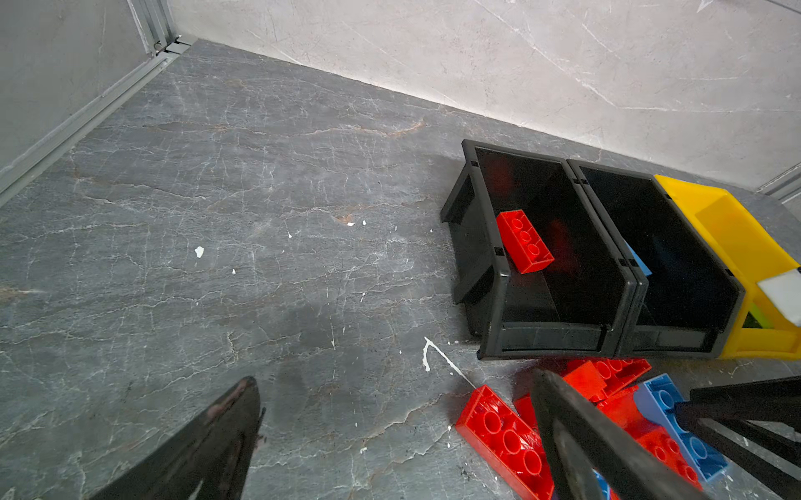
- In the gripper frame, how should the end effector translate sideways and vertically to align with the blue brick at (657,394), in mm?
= 214 right and 125 down
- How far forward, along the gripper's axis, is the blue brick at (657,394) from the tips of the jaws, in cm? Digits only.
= 8.8
